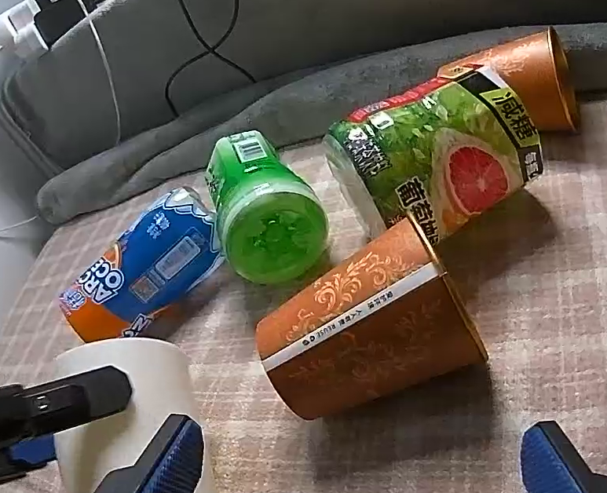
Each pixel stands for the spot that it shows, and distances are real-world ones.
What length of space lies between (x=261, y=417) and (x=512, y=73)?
0.789 ft

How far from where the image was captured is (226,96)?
0.44m

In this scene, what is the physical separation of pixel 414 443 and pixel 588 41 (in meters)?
0.28

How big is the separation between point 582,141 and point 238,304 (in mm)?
248

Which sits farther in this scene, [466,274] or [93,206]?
[93,206]

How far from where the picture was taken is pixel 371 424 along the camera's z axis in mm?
206

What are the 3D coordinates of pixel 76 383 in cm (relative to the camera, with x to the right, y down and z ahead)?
(-8.5, 4.8, 15.9)

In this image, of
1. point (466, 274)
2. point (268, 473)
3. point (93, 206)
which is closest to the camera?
point (268, 473)

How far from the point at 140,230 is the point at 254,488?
18.1cm

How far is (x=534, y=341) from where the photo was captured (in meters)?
0.20

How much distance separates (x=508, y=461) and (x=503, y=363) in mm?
47

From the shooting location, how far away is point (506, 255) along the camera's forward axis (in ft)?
0.78

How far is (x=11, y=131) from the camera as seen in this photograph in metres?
0.57

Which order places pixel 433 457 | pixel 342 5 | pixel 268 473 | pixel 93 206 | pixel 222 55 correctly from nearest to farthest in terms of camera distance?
pixel 433 457, pixel 268 473, pixel 342 5, pixel 222 55, pixel 93 206

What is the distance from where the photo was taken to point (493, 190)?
0.23 metres

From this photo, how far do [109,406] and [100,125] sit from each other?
17.54 inches

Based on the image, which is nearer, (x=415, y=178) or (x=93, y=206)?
(x=415, y=178)

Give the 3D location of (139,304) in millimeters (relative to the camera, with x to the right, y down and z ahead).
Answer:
(-109, 36, 306)

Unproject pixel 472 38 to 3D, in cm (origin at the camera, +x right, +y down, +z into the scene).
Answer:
(12.0, -15.8, 32.2)

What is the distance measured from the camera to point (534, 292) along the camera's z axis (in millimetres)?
215

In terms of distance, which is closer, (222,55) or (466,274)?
(466,274)

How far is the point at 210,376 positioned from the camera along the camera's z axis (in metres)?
0.28

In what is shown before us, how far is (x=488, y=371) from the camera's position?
0.647 ft
